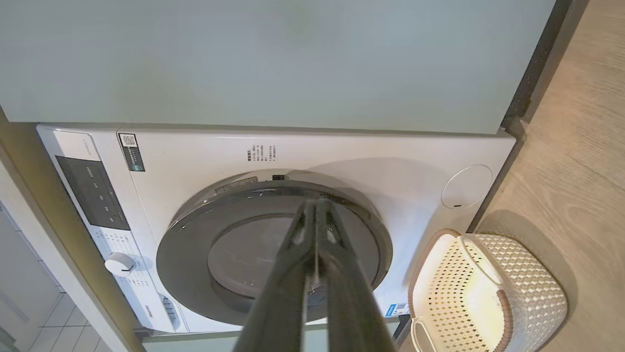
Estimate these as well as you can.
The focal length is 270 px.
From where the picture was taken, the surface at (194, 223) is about 44.5 cm away.
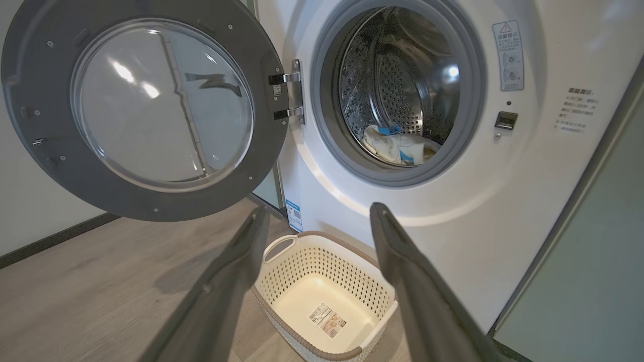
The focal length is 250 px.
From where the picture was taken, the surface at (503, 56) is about 27.7 cm away.
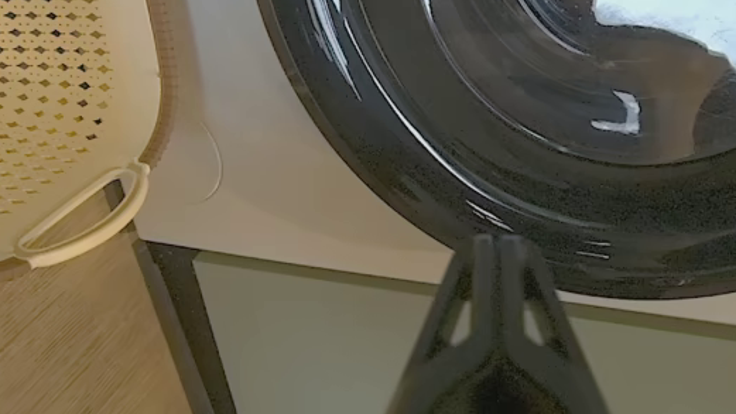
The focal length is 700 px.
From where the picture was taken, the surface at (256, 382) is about 76.5 cm away.
